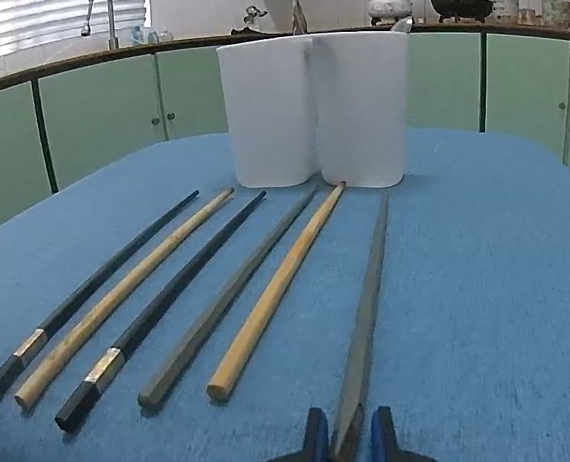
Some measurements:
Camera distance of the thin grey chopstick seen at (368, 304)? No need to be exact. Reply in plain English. It's about 179 millimeters away.
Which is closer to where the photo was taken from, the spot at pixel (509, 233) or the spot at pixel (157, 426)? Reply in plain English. The spot at pixel (157, 426) sits closer.
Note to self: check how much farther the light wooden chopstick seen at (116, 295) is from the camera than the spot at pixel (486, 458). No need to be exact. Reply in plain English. Around 109 millimeters, I think.
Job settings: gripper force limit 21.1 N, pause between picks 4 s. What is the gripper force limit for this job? 21.1 N
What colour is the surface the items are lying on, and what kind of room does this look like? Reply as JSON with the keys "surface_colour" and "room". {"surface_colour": "blue", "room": "kitchen"}
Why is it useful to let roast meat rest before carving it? Resting lets the juices settle back into the meat so that less of them run out when it is cut.
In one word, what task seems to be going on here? Sorting
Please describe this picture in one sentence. Six chopsticks in black, grey and light wood lie on a blue surface in front of white containers, with a gripper at the end of the rightmost one and green cabinets behind.
